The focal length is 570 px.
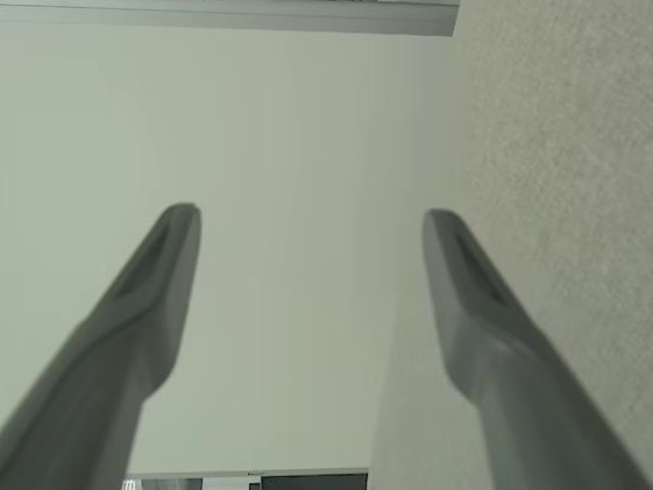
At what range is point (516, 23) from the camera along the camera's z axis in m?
0.26

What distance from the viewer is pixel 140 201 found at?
81.3 centimetres

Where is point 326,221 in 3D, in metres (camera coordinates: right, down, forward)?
(0.000, -0.036, 0.855)

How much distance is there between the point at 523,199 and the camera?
0.25m

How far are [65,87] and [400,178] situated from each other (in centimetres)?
46.1

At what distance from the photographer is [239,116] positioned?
0.74 meters

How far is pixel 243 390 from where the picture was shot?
110.2cm

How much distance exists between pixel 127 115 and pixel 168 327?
70.6 cm

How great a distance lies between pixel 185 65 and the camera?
688 millimetres

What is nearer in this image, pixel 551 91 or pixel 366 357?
pixel 551 91

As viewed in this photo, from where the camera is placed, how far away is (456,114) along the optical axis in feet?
1.15

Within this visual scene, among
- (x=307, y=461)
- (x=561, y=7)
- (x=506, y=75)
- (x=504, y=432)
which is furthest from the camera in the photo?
(x=307, y=461)

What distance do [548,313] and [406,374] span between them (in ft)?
0.85

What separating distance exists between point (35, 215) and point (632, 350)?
822 millimetres

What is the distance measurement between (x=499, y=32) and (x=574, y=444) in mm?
260

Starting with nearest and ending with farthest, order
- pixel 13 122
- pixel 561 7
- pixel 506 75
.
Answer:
1. pixel 561 7
2. pixel 506 75
3. pixel 13 122

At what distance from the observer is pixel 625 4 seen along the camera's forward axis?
17.8 centimetres

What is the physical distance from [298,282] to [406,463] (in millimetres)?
483

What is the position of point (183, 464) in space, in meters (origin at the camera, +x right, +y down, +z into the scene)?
(-0.301, 0.461, 1.238)

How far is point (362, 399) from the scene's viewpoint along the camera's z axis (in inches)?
45.23

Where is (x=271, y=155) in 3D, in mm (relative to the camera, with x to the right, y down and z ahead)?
(-75, -124, 775)

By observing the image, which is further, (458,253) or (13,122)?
(13,122)

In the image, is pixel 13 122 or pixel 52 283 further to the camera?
pixel 52 283
